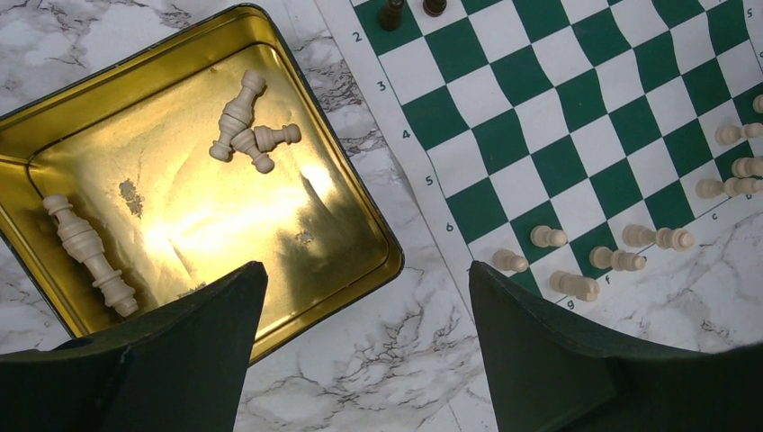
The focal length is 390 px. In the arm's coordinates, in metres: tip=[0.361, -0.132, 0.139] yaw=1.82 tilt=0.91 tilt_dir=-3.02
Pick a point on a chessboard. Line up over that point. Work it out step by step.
Chessboard: pixel (552, 103)
Spot straight below the gripper: (344, 253)
Gap right in the picture ≈ 0.154 m
Gap up in the picture ≈ 0.109 m
Picture right, in the arm's axes = (cos(yaw), sin(yaw)) = (cos(1.82), sin(1.82)) = (-0.247, 0.969)
Picture up, in the arm's axes = (-sin(yaw), cos(yaw)) = (-0.969, -0.247)
Move = gap right × picture right + gap up × picture up = 0.154 × (-0.247, 0.969) + 0.109 × (-0.969, -0.247) = (-0.144, 0.122) m
Goal = tip + move = (0.361, -0.132) + (-0.144, 0.122) = (0.217, -0.010) m
Distance to move = √((-0.144)² + 0.122²) = 0.189 m
Already lined up (within 0.02 m)? 0.189 ≥ 0.02, so no
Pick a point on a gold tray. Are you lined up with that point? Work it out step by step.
Gold tray: pixel (107, 143)
Spot straight below the gripper: (344, 253)
Gap right in the picture ≈ -0.147 m
Gap up in the picture ≈ 0.070 m
Picture right, in the arm's axes = (cos(yaw), sin(yaw)) = (cos(1.82), sin(1.82)) = (-0.247, 0.969)
Picture up, in the arm's axes = (-sin(yaw), cos(yaw)) = (-0.969, -0.247)
Move = gap right × picture right + gap up × picture up = -0.147 × (-0.247, 0.969) + 0.070 × (-0.969, -0.247) = (-0.032, -0.160) m
Goal = tip + move = (0.361, -0.132) + (-0.032, -0.160) = (0.329, -0.292) m
Distance to move = √((-0.032)² + (-0.160)²) = 0.163 m
Lined up (within 0.02 m)? 0.163 ≥ 0.02, so no
